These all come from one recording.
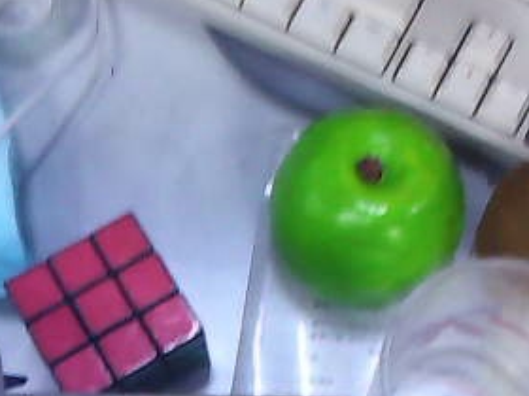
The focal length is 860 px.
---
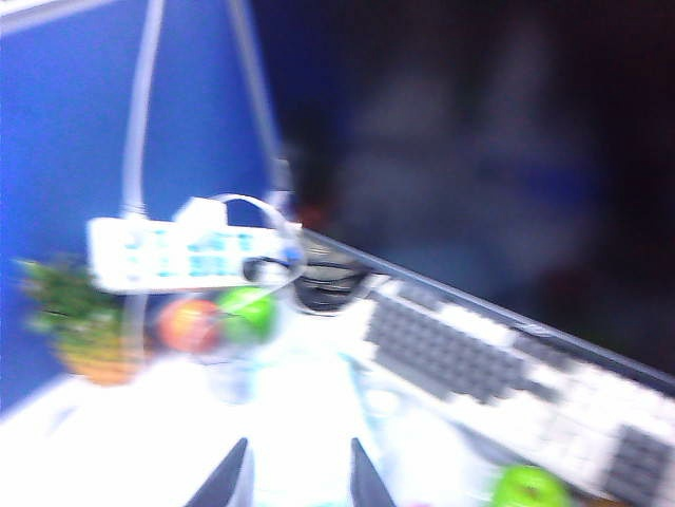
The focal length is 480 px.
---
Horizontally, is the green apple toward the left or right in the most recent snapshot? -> right
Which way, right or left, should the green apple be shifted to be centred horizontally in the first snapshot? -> left
